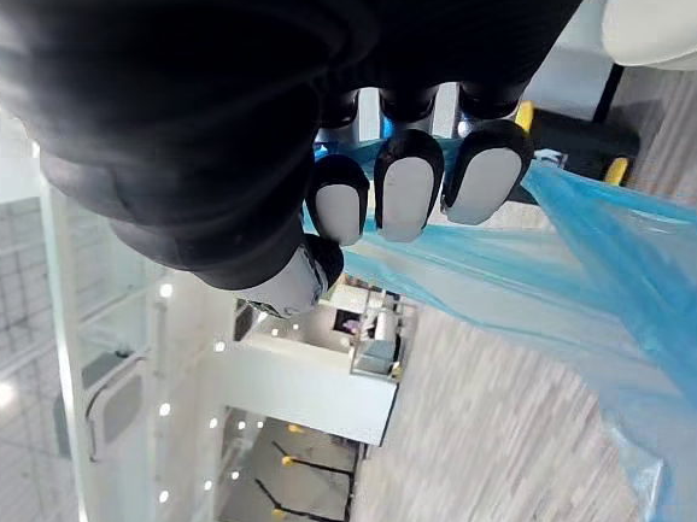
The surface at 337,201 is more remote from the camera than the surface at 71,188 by 0.073 m.
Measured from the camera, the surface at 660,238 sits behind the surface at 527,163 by 0.069 m.
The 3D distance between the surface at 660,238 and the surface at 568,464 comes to 1.331 m.
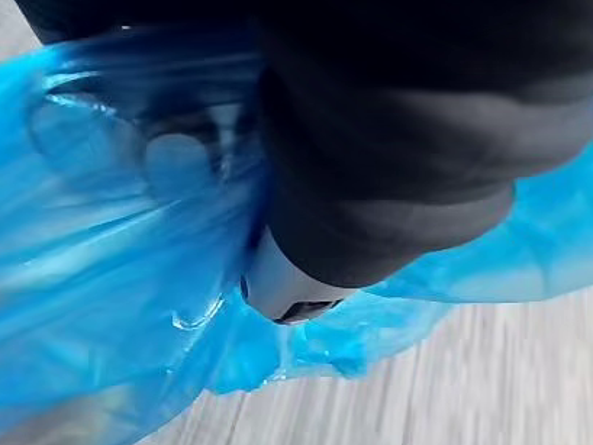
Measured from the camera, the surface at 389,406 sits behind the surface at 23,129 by 0.896 m.
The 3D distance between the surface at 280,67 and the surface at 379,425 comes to 1.015 m.
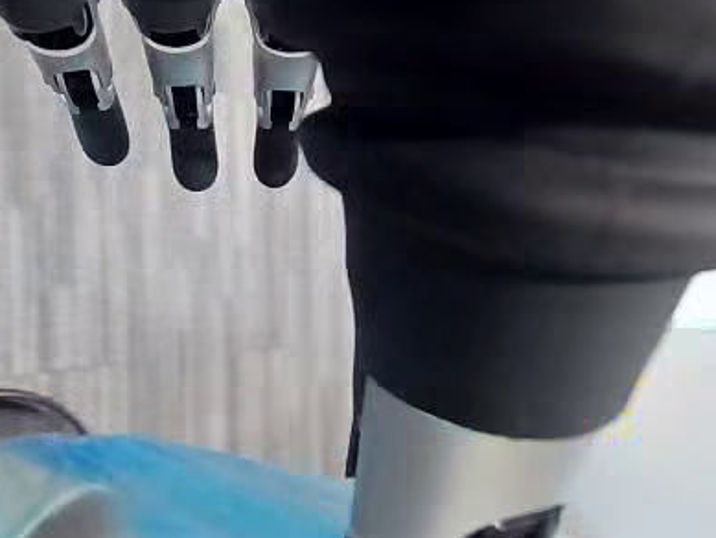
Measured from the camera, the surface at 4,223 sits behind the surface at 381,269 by 0.502 m.
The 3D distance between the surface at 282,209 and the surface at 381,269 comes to 0.932 m.
